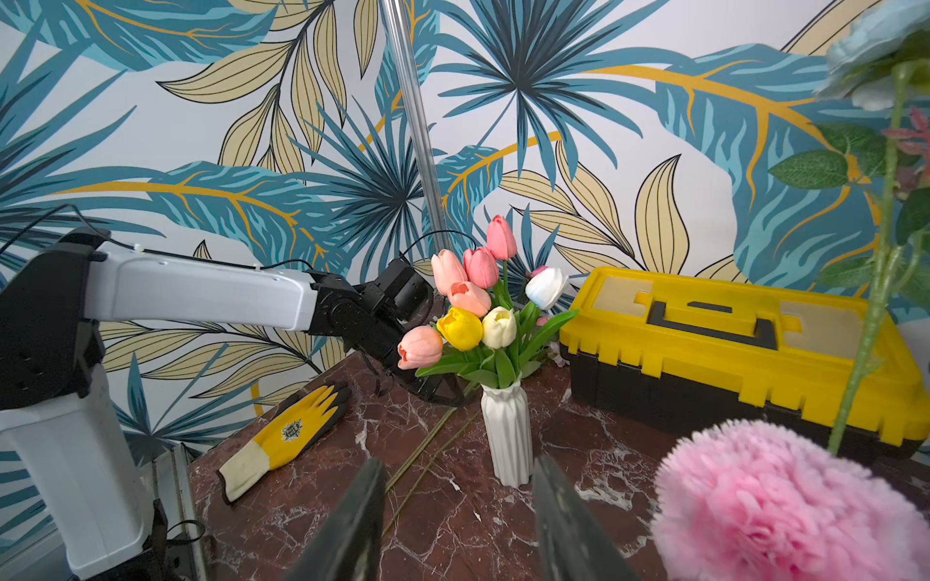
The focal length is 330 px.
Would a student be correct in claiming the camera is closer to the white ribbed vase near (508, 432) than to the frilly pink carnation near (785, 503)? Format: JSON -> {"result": "no"}
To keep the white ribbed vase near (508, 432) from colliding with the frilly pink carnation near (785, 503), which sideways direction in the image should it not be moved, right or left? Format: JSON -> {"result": "right"}
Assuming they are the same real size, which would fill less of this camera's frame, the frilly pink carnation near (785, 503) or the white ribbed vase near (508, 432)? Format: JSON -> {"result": "the white ribbed vase"}
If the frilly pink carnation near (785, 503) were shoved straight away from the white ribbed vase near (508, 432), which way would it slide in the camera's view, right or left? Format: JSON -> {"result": "right"}
